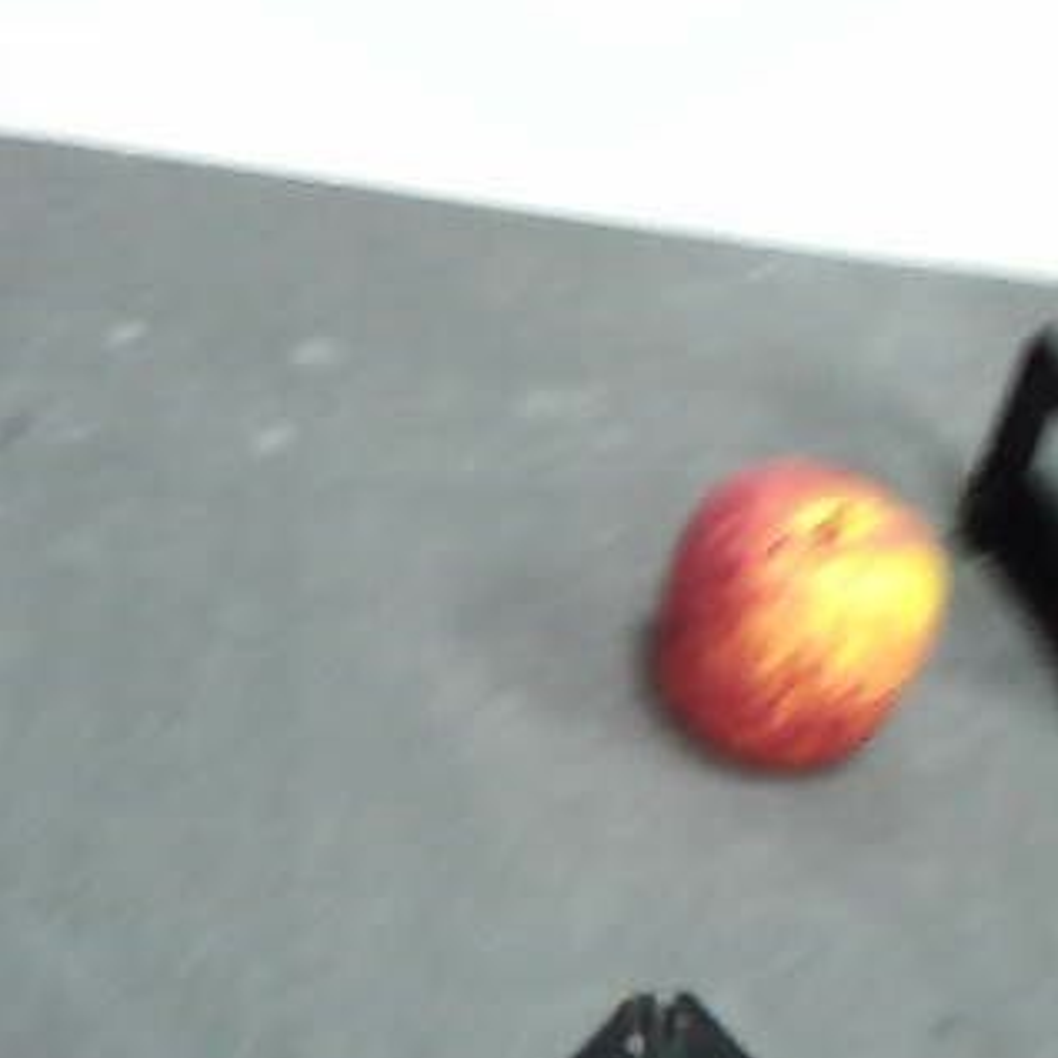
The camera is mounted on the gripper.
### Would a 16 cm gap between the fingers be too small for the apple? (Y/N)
N.

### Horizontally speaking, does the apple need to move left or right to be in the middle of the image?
left

